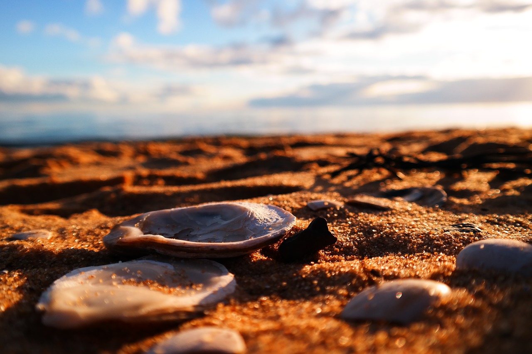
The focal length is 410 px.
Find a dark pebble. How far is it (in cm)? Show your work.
Pixel: (307, 241)
Edges: (280, 255), (328, 229)
Span in pixels = √((328 - 280)² + (255 - 229)²) = 55 px
Real span ≈ 2.1 cm
Depth = focal length · real span / span in pixels = 410 · 2.1 / 55 = 15.7 cm
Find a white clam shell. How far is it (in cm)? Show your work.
Pixel: (136, 291)
Edges: (36, 306), (235, 281)
Span in pixels = √((235 - 36)² + (306 - 281)²) = 201 px
Real span ≈ 5.9 cm
Depth = focal length · real span / span in pixels = 410 · 5.9 / 201 = 12.0 cm
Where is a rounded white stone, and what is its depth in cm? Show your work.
Pixel: (395, 300)
Edges: (341, 312), (450, 289)
Span in pixels = √((450 - 341)² + (312 - 289)²) = 111 px
Real span ≈ 3.0 cm
Depth = focal length · real span / span in pixels = 410 · 3.0 / 111 = 11.1 cm
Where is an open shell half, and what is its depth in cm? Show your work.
Pixel: (203, 230)
Edges: (103, 238), (294, 221)
Span in pixels = √((294 - 103)² + (238 - 221)²) = 192 px
Real span ≈ 7.7 cm
Depth = focal length · real span / span in pixels = 410 · 7.7 / 192 = 16.4 cm
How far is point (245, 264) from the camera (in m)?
0.149
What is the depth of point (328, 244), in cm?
16.0
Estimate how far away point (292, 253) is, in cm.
15.3
